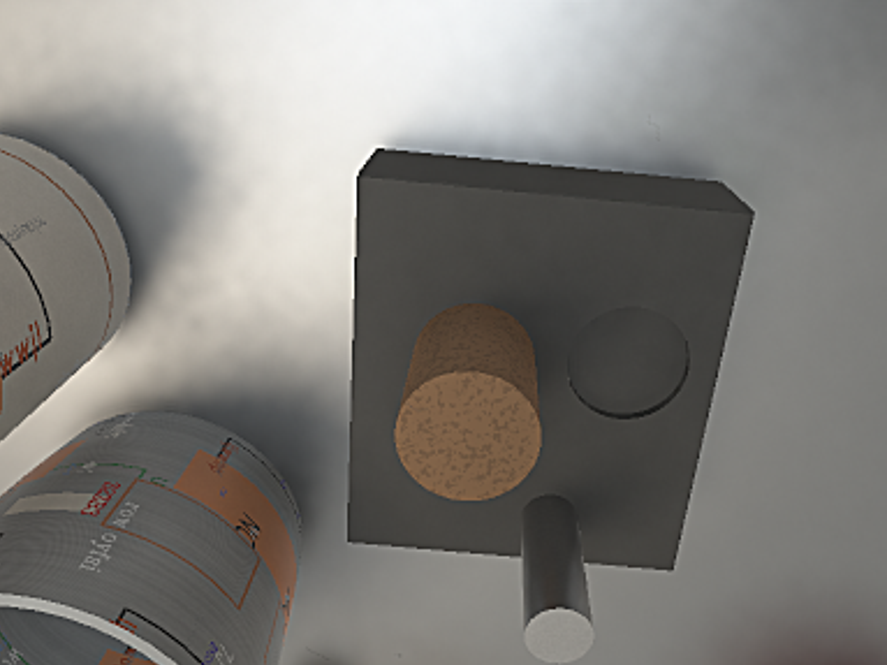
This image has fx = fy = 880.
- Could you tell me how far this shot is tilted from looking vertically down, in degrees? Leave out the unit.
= 21
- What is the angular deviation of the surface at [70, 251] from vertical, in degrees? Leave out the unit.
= 0
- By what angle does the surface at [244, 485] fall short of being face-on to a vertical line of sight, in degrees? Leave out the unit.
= 85
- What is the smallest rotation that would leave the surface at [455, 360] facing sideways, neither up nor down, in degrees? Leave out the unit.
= 0
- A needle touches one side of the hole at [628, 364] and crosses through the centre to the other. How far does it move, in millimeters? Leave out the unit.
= 30
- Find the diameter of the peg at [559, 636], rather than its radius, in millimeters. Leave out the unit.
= 15
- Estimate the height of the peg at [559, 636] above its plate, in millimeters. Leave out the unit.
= 47
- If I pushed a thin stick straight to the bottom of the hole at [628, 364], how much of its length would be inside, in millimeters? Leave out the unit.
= 3
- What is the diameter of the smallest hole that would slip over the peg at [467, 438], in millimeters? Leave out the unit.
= 30
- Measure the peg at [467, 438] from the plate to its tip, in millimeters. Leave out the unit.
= 41
